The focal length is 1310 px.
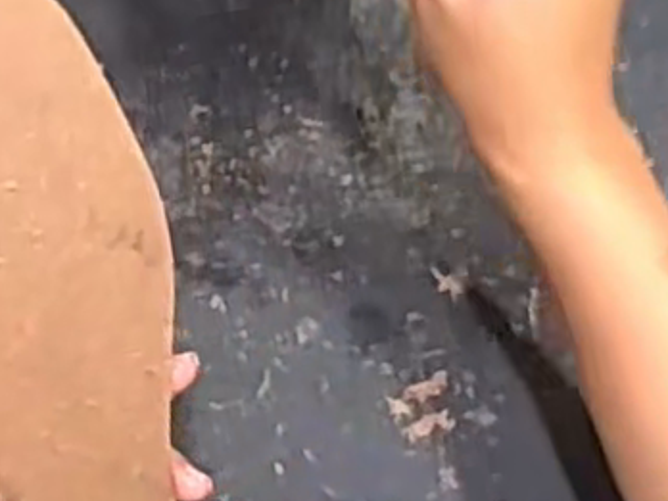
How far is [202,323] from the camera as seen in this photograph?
50.9 cm

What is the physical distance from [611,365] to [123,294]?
15.8 centimetres

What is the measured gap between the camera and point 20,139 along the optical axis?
0.341 m

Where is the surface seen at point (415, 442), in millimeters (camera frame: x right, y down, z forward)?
(30, 73, 506)

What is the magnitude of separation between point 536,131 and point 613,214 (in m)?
0.034

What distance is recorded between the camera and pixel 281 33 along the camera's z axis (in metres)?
0.569

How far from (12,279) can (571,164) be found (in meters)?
0.172

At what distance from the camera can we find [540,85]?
399mm

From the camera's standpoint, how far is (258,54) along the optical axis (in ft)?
1.866

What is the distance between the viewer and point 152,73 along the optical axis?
0.563m

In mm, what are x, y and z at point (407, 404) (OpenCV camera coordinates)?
(27, 59, 509)

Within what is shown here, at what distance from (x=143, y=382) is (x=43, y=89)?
90 millimetres

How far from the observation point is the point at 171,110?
565mm

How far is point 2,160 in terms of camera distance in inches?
13.39

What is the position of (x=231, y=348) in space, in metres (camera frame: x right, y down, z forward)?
(-0.040, 0.038, 0.509)

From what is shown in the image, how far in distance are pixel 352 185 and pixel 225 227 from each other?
0.192 feet

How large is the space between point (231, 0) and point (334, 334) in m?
0.154

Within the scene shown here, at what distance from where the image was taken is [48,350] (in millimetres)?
356
